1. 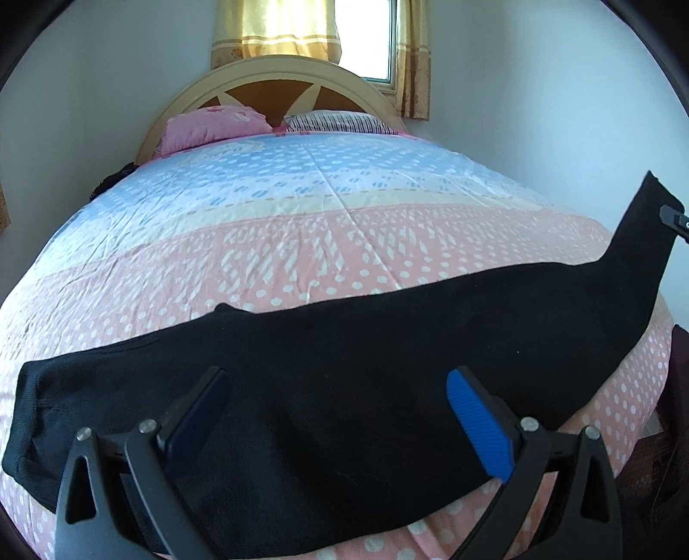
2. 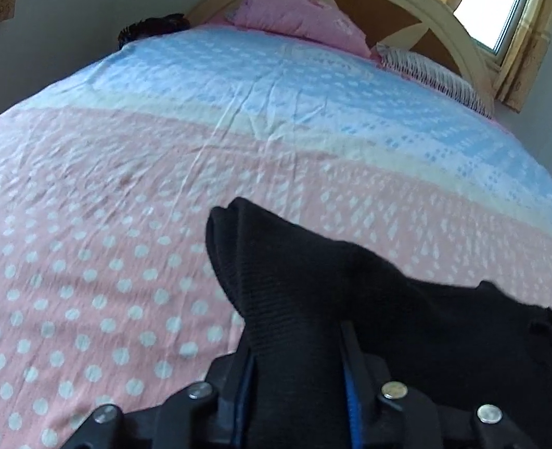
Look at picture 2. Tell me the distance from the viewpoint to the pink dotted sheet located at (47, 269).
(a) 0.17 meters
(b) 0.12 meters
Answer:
a
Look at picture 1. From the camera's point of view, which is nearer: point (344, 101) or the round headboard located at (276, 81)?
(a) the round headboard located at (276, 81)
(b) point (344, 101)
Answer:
a
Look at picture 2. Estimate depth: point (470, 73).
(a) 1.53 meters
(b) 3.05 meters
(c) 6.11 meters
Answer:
a
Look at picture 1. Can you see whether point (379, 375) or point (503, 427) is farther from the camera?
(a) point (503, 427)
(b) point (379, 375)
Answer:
b
